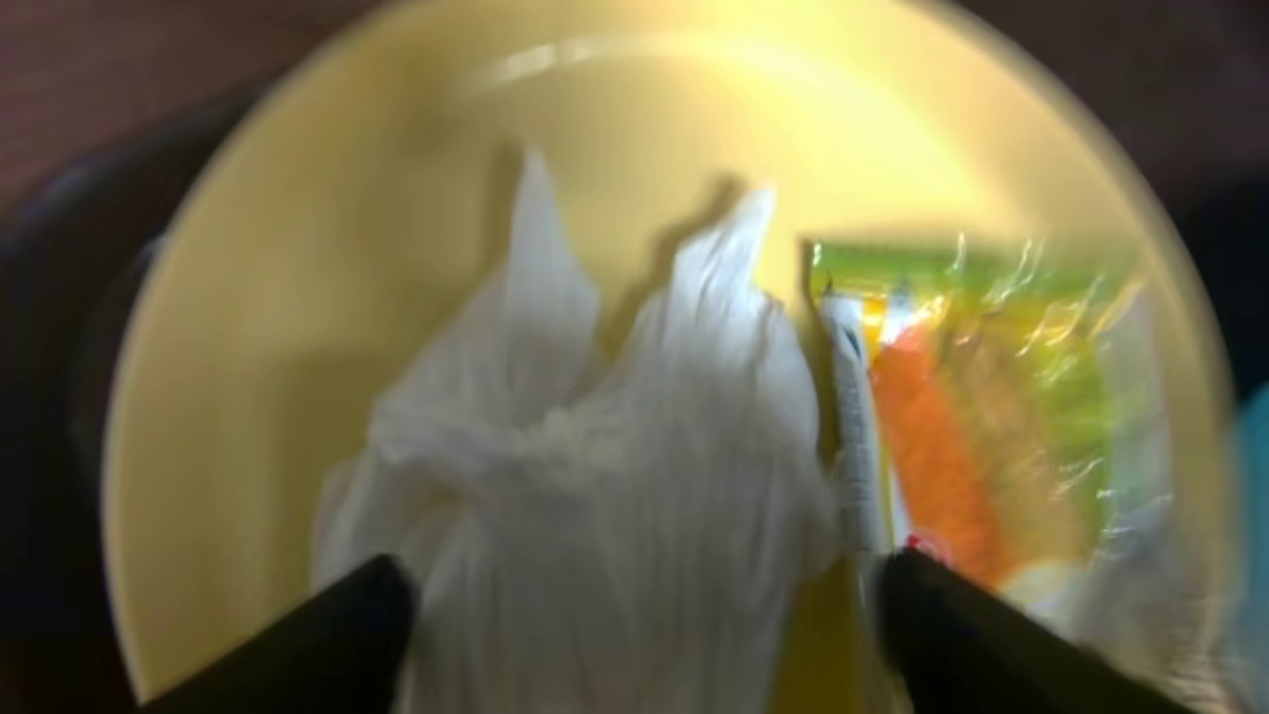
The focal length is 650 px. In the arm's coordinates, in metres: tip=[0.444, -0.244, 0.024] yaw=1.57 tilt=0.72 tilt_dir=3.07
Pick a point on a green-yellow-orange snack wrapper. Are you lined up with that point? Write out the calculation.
Green-yellow-orange snack wrapper: pixel (972, 417)
Going straight down, the gripper lands at: (631, 584)
Gap right in the image ≈ 0.063 m
Gap up in the image ≈ 0.029 m
Image right, in the arm's axes = (cos(yaw), sin(yaw)) = (cos(1.57), sin(1.57)) = (0.001, 1.000)
Image up, in the arm's axes = (-sin(yaw), cos(yaw)) = (-1.000, 0.001)
Move = gap right · image right + gap up · image up = 0.063 · (0.001, 1.000) + 0.029 · (-1.000, 0.001) = (-0.029, 0.063) m
Goal = tip + move = (0.444, -0.244) + (-0.029, 0.063) = (0.415, -0.181) m
Distance to move = √((-0.029)² + 0.063²) = 0.069 m
Lined up (within 0.02 m)? 0.069 ≥ 0.02, so no
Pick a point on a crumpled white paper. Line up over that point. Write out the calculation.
Crumpled white paper: pixel (595, 476)
Going straight down, the gripper lands at: (631, 584)
Gap right in the image ≈ -0.006 m
Gap up in the image ≈ 0.016 m
Image right, in the arm's axes = (cos(yaw), sin(yaw)) = (cos(1.57), sin(1.57)) = (0.001, 1.000)
Image up, in the arm's axes = (-sin(yaw), cos(yaw)) = (-1.000, 0.001)
Move = gap right · image right + gap up · image up = -0.006 · (0.001, 1.000) + 0.016 · (-1.000, 0.001) = (-0.016, -0.006) m
Goal = tip + move = (0.444, -0.244) + (-0.016, -0.006) = (0.428, -0.250) m
Distance to move = √((-0.016)² + (-0.006)²) = 0.017 m
Lined up already (within 0.02 m)? 0.017 < 0.02, so yes
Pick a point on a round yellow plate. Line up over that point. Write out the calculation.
Round yellow plate: pixel (298, 258)
Going straight down, the gripper lands at: (631, 584)
Gap right in the image ≈ -0.062 m
Gap up in the image ≈ 0.057 m
Image right, in the arm's axes = (cos(yaw), sin(yaw)) = (cos(1.57), sin(1.57)) = (0.001, 1.000)
Image up, in the arm's axes = (-sin(yaw), cos(yaw)) = (-1.000, 0.001)
Move = gap right · image right + gap up · image up = -0.062 · (0.001, 1.000) + 0.057 · (-1.000, 0.001) = (-0.057, -0.062) m
Goal = tip + move = (0.444, -0.244) + (-0.057, -0.062) = (0.387, -0.306) m
Distance to move = √((-0.057)² + (-0.062)²) = 0.084 m
Lined up already (within 0.02 m)? 0.084 ≥ 0.02, so no
